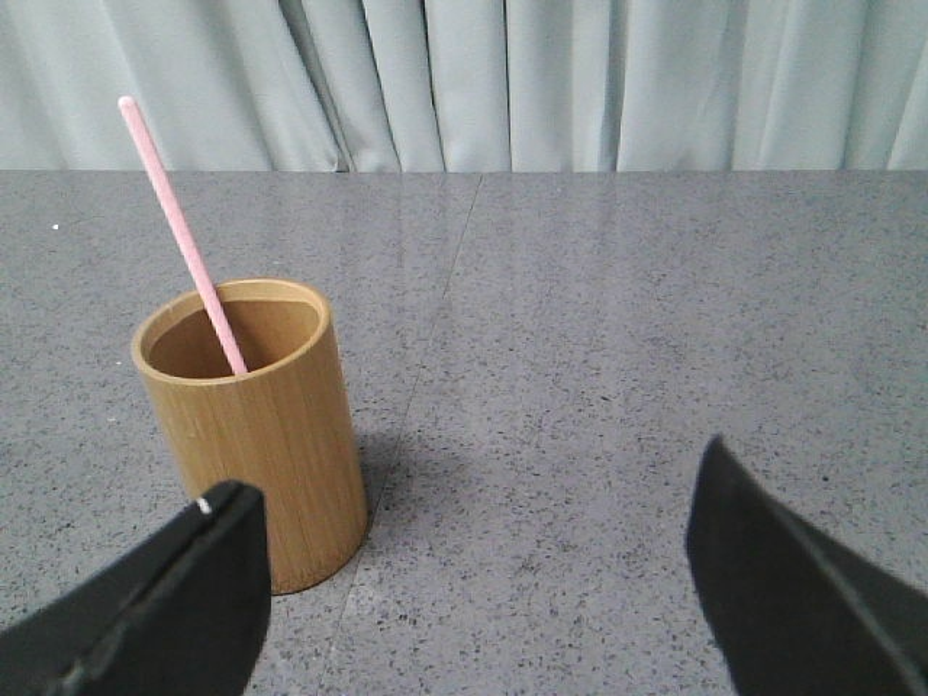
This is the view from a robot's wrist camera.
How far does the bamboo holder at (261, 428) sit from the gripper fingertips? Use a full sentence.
The gap between the jaw tips and the bamboo holder is about 0.191 m.
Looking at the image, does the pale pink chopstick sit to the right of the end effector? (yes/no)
No
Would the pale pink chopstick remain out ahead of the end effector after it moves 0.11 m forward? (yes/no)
Yes
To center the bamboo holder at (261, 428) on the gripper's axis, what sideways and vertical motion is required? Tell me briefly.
You'd move 0.084 m left and 0.067 m down.
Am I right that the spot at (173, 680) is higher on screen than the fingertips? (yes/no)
No.
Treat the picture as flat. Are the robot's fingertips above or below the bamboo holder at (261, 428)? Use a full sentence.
The robot's fingertips appear below the bamboo holder at (261, 428) in the picture.
